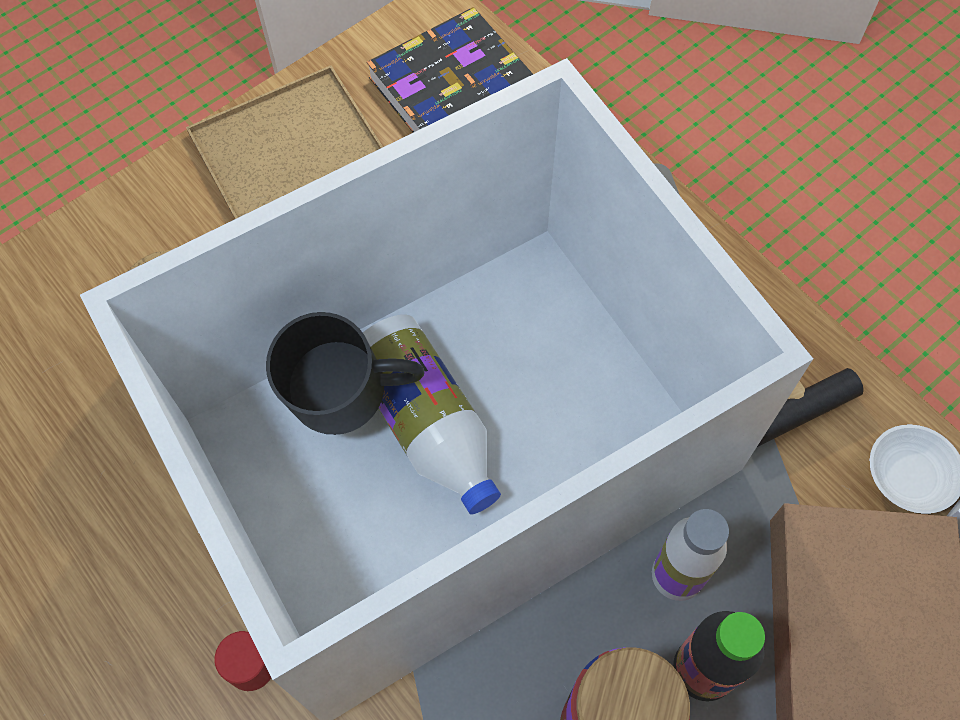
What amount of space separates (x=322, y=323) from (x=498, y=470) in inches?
7.86

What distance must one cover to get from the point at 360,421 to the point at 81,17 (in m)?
1.40

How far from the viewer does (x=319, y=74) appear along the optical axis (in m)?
1.08

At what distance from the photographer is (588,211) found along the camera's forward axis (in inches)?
35.05

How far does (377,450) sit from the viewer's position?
2.987 ft

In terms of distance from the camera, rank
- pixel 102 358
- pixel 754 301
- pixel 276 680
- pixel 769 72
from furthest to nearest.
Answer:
pixel 769 72, pixel 102 358, pixel 754 301, pixel 276 680

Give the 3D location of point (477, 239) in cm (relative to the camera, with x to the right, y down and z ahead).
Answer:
(-0.2, -10.7, 94.3)

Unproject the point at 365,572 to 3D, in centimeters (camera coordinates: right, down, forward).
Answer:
(-9.3, 17.3, 86.5)

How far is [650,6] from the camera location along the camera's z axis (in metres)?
1.88

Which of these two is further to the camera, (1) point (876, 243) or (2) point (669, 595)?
(1) point (876, 243)

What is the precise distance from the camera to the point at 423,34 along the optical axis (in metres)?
1.08

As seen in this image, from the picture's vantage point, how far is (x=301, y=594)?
2.814ft

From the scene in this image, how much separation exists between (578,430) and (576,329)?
98 millimetres

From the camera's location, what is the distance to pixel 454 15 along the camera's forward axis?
44.37 inches

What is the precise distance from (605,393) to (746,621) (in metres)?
0.27

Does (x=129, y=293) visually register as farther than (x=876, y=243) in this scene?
No

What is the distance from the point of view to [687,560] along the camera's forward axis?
76.9 centimetres
